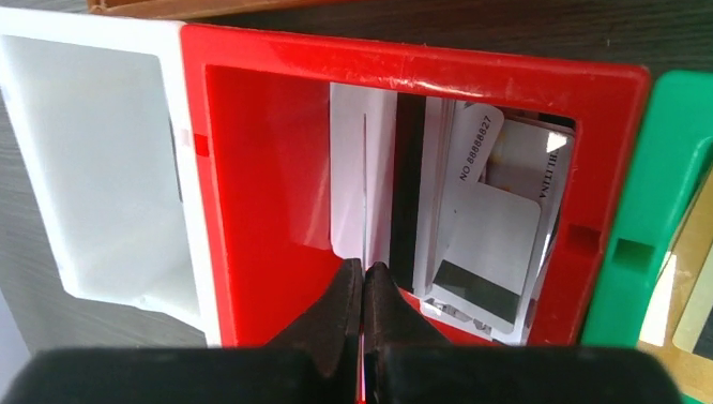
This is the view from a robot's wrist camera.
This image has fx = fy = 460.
Input: With pixel column 637, row 109 as zero, what's the depth of pixel column 306, row 120? Report lengths in mm. Tell me briefly.
Output: Around 98 mm deeper.
Input: How much distance separates the camera from pixel column 555, row 0? Report lengths in mm. Tell me briefly.
Output: Roughly 151 mm from the viewpoint.
Input: What depth would a depth sensor at the camera report for pixel column 119, row 146? Report lengths in mm. Tell me briefly.
Output: About 242 mm.
Input: I need the actual distance from pixel column 119, row 146 to pixel column 637, row 109, not the on-screen one. Report lengths in mm. Answer in a sentence.
Output: The distance is about 235 mm.
